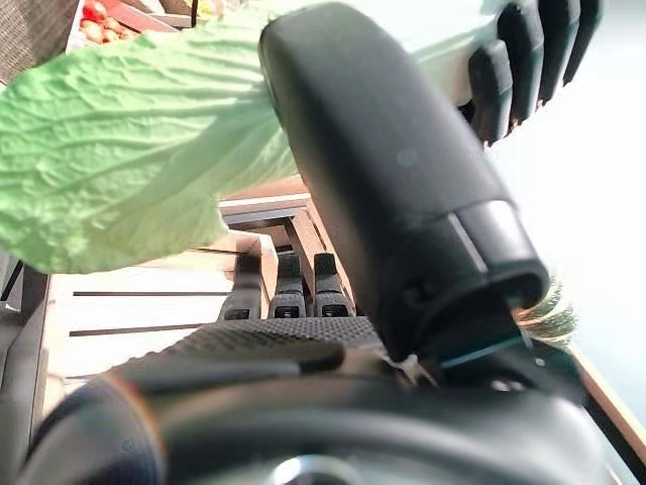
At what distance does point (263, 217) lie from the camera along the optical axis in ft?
2.04

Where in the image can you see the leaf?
(120, 152)

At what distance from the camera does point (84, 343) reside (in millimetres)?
409

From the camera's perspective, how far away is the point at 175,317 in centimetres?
50.6

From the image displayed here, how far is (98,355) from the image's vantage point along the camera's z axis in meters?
0.41

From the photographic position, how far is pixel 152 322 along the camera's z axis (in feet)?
1.58
